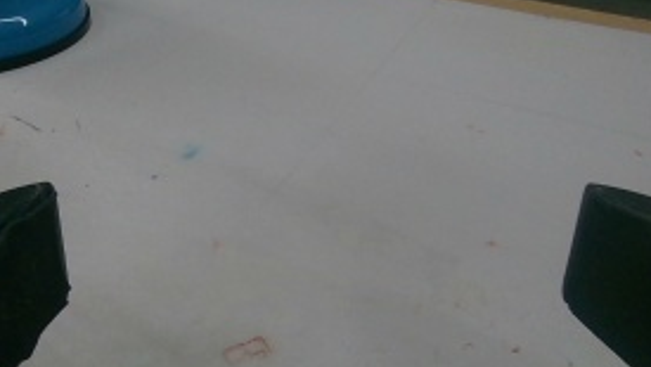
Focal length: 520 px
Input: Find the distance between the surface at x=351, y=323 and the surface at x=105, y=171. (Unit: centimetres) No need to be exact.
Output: Around 12 centimetres.
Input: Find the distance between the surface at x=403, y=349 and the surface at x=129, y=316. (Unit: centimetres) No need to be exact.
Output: Around 8 centimetres.
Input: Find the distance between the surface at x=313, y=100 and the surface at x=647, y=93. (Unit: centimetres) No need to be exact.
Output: Around 19 centimetres.
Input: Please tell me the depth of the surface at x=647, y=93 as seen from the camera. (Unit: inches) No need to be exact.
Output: About 12 inches.
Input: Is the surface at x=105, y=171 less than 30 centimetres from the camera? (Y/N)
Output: Y
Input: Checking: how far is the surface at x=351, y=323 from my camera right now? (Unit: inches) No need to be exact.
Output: 6 inches or so.
